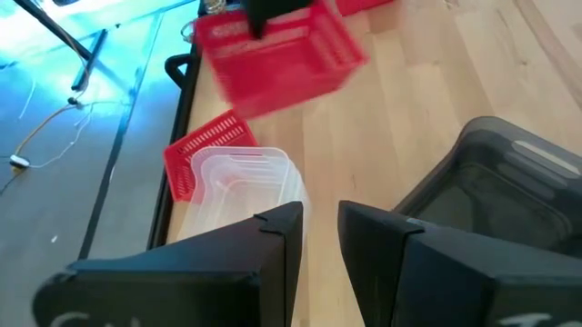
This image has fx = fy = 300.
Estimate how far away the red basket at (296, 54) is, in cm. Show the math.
Real size ≈ 14.8 cm
Edge pixels: (214, 71), (344, 28)
Size in the image = √((344 − 214)² + (71 − 28)²) = 137 px
Depth = focal length × real size / size in the image = 300 × 14.8 / 137 = 32.4 cm
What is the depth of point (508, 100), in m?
0.43
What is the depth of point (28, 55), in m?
3.27
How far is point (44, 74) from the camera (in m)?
2.93
